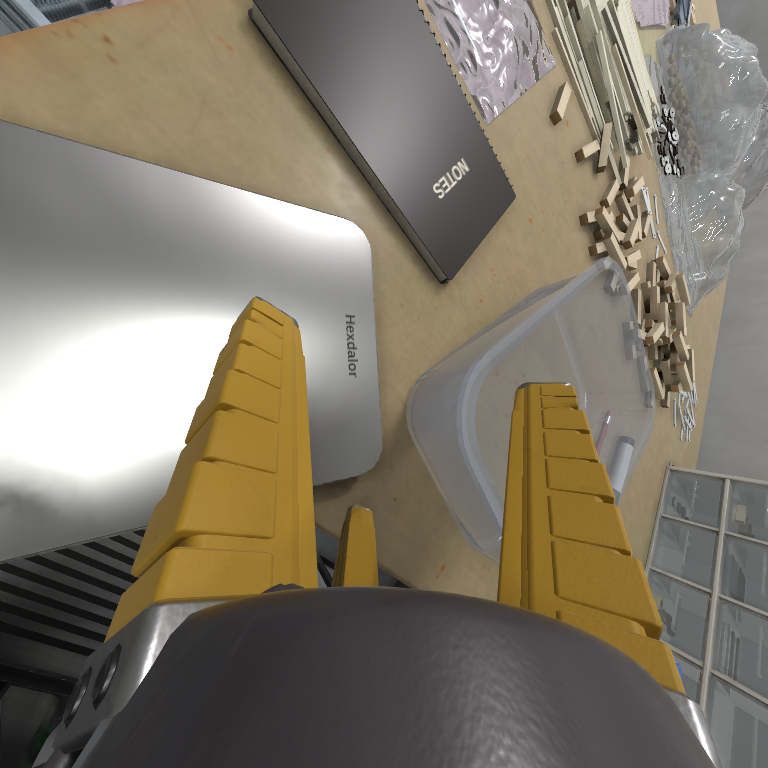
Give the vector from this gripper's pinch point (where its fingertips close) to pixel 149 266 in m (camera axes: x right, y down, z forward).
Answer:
(-0.111, -0.073, -0.010)

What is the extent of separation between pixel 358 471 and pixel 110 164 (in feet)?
0.635

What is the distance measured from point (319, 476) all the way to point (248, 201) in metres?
0.159

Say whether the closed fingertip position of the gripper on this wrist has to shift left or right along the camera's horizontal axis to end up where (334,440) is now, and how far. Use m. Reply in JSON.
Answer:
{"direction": "left", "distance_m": 0.034}

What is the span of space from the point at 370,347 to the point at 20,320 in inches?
6.02

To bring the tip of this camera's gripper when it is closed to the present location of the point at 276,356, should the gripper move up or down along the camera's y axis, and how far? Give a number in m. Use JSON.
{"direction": "up", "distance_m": 0.027}

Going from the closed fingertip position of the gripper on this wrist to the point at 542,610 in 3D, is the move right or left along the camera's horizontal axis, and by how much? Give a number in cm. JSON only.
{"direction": "right", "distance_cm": 2.6}

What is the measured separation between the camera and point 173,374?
12.7 cm

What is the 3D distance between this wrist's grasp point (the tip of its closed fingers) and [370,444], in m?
0.051

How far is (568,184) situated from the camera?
368 mm

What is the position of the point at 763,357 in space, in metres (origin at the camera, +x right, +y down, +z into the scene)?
(1.084, -0.076, 0.769)

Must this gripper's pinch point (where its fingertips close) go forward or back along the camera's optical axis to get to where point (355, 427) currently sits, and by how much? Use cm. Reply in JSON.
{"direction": "forward", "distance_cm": 4.0}

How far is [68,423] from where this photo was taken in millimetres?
110

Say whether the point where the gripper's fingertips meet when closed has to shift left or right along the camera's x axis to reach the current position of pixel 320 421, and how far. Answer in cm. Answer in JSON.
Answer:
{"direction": "left", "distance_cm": 4.1}

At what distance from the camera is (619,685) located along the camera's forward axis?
0.026 m

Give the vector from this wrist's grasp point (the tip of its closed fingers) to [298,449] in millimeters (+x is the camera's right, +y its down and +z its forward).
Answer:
(-24, -3, -69)

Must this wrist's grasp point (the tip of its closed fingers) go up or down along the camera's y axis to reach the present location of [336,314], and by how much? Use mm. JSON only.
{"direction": "up", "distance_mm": 63}

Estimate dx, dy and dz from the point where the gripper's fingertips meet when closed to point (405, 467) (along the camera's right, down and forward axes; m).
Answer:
(0.014, 0.048, 0.080)

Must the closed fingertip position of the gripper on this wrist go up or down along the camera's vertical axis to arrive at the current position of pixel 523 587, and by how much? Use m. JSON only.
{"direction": "down", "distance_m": 0.022}

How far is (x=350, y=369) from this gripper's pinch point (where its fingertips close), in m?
0.054
